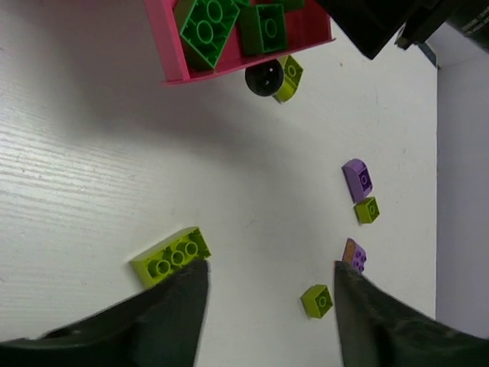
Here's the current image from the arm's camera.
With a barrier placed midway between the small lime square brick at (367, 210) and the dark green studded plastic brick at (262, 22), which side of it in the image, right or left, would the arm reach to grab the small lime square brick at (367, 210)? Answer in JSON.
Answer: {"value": "right"}
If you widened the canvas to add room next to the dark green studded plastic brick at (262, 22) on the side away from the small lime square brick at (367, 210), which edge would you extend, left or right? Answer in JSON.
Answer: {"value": "left"}
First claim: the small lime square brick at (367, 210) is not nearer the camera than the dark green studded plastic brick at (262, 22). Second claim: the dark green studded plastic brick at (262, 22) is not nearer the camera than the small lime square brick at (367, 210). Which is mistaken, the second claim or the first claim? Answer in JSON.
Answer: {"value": "the second claim"}
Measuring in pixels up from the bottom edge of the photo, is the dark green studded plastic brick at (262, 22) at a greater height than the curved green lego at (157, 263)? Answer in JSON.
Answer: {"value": "yes"}
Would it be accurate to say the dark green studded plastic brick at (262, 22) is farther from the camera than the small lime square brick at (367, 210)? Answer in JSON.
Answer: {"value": "no"}
